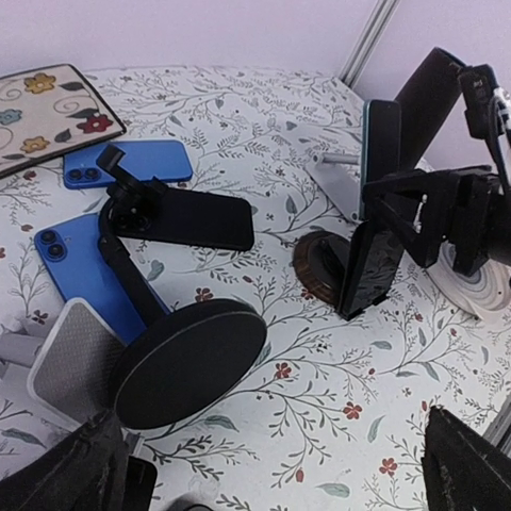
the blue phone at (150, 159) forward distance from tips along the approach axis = 336 mm
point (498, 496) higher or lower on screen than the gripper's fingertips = Lower
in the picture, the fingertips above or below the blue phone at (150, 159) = Below
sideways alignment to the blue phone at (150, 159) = Left by 142 mm
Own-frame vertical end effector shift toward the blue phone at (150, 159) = Up
